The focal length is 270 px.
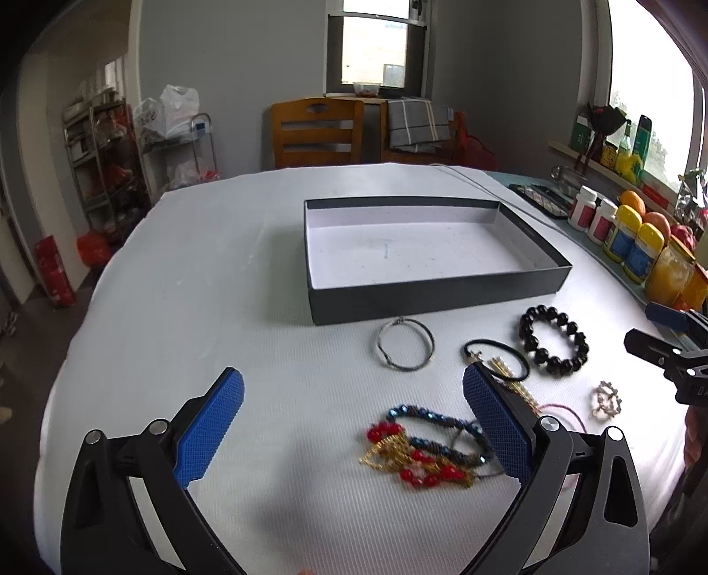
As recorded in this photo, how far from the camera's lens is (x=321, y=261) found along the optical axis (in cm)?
28.9

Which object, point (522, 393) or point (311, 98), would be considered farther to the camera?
point (311, 98)

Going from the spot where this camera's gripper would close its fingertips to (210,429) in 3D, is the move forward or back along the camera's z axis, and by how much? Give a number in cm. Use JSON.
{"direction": "back", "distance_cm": 5.5}

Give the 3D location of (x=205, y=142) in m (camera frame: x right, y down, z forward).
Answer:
(-0.654, -0.662, 0.940)

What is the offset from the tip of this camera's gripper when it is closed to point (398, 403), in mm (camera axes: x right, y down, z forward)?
(31, 42, 45)

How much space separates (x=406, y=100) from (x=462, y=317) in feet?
3.754

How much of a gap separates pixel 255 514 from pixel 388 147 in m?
1.256

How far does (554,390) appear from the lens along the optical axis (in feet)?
0.569

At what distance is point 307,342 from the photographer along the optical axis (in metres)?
0.213

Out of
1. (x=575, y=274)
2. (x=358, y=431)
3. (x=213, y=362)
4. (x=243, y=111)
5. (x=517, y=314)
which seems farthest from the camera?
(x=243, y=111)

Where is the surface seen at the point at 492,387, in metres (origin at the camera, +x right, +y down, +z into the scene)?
(0.049, 0.034, 0.084)

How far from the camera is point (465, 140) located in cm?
104.2

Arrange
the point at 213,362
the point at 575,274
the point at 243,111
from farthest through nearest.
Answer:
the point at 243,111 > the point at 575,274 > the point at 213,362

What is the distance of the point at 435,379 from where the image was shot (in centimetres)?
18.9

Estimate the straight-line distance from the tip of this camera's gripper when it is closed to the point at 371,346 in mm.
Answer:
82

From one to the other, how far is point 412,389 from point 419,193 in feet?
1.238

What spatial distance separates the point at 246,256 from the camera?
29.9 centimetres

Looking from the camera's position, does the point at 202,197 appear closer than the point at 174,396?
No

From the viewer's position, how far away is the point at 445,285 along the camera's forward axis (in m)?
0.217

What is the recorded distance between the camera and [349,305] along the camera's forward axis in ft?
0.702

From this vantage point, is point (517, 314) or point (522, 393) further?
point (517, 314)

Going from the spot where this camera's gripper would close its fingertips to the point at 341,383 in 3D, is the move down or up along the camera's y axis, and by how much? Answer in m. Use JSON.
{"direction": "down", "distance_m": 0.030}

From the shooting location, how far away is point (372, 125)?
1063mm

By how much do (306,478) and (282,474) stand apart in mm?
15

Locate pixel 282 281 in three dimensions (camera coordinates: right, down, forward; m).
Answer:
(-0.071, -0.011, 0.267)

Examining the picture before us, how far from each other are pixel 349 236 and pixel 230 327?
17.9 cm

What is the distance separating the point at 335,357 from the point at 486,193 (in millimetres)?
488
